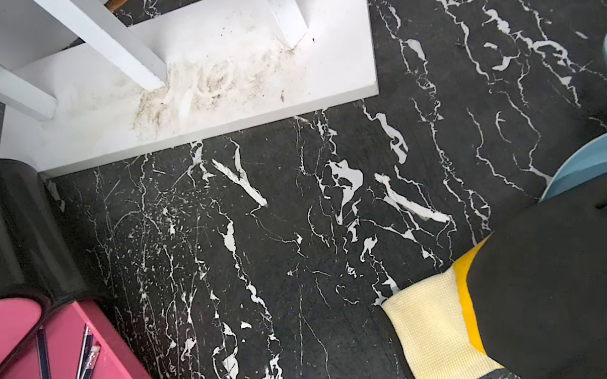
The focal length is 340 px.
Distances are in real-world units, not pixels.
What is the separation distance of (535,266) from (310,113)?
234 millimetres

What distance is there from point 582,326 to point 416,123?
0.192 m

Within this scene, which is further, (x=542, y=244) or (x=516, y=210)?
(x=516, y=210)

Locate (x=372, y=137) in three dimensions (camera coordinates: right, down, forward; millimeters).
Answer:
(64, -43, 312)

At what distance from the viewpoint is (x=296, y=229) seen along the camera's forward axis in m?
0.313

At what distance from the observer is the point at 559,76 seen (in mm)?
264

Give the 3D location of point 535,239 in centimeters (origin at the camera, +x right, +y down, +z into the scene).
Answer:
(15.5, 3.0, 20.6)

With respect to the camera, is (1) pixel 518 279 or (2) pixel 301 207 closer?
(1) pixel 518 279

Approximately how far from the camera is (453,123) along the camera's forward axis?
0.287 meters

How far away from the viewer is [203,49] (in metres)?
0.402

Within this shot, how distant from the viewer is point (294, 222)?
1.039 ft

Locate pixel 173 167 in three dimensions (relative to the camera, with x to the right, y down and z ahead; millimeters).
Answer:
(-135, -19, 389)

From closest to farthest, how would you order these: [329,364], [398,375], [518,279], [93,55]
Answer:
1. [518,279]
2. [398,375]
3. [329,364]
4. [93,55]

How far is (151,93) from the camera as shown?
1.349 ft

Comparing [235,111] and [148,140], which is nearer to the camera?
[235,111]

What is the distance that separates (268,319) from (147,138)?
0.226m

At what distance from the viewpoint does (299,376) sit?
0.271m

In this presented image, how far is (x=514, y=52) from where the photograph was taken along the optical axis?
285 millimetres

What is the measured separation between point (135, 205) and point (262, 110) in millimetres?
172

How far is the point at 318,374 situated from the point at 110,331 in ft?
0.646

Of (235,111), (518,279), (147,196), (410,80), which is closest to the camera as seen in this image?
(518,279)

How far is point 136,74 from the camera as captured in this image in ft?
1.290

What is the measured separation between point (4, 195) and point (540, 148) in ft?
1.586
